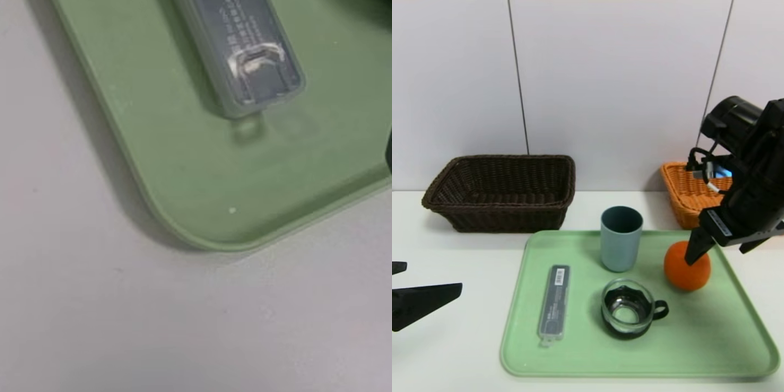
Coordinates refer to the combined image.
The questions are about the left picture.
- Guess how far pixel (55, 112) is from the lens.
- 28.7 cm
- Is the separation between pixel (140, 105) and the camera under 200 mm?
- Nope
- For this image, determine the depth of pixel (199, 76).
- 31.0 cm
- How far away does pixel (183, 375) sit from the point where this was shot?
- 28.5 cm
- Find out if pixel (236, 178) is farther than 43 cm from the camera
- Nope
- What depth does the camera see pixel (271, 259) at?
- 30.7 cm
